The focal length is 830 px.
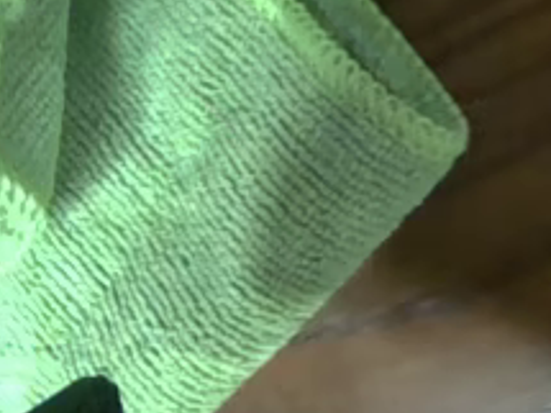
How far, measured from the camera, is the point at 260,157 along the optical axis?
13.2 centimetres

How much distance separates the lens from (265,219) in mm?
133

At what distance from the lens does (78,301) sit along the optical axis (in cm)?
14.8

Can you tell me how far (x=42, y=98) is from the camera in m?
0.14

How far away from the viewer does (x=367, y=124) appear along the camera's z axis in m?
0.12

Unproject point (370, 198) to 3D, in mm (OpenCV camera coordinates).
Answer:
(15, -1, 129)

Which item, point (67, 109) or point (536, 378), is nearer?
point (536, 378)

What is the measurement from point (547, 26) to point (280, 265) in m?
0.06

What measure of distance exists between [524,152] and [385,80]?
2.4 centimetres

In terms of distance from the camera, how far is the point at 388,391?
0.14 metres

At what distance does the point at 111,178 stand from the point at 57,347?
0.103 feet

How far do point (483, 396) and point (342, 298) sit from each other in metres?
0.03

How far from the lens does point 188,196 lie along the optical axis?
0.451 ft

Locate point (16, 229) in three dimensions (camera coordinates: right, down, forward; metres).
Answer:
(-0.042, 0.003, 0.147)

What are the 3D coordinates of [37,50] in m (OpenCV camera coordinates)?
(-0.035, -0.024, 0.131)

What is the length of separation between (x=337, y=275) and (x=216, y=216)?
21 mm

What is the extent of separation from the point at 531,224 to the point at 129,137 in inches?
2.63

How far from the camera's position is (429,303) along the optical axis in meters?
0.13

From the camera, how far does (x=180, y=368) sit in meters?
0.14
